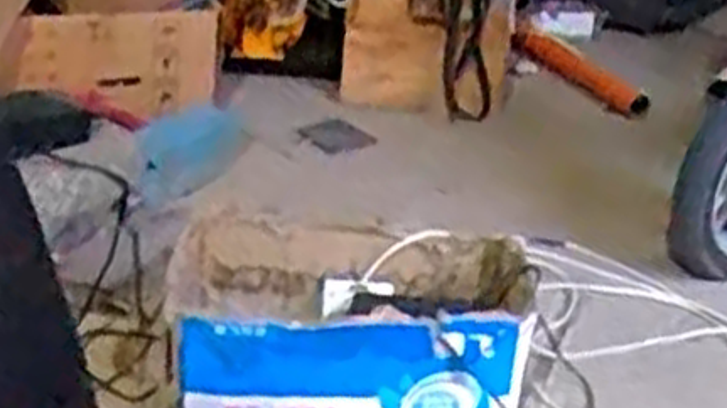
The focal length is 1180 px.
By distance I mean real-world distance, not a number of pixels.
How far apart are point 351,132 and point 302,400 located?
1.070 meters

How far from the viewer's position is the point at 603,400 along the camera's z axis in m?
1.463

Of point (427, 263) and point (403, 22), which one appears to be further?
point (403, 22)

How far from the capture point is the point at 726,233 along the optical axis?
1.832m

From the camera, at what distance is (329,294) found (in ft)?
4.691

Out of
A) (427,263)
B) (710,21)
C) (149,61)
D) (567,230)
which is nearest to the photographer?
(427,263)

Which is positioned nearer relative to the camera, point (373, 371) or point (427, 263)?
point (373, 371)

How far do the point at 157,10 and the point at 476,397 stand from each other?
1.209 m

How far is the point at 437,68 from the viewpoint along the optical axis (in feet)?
7.551

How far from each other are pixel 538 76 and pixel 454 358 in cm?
145.0

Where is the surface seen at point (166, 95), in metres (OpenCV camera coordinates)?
(-0.382, -0.211, 2.291)

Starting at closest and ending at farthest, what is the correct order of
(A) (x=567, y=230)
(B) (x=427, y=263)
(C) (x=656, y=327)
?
(B) (x=427, y=263) < (C) (x=656, y=327) < (A) (x=567, y=230)

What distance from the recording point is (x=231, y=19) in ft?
8.158

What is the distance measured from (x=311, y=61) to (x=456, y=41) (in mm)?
313

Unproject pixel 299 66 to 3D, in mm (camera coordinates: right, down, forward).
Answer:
(-139, -298, 2554)

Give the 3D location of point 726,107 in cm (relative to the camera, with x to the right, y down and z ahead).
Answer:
(53.6, -14.3, 173.0)

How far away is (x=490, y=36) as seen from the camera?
2388mm

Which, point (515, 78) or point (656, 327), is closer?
point (656, 327)

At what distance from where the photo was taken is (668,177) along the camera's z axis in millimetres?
2310

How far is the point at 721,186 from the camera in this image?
1763mm

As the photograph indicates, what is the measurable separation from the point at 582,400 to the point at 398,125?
2.941 ft

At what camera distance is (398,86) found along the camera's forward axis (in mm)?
2359

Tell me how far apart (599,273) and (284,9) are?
0.966 metres
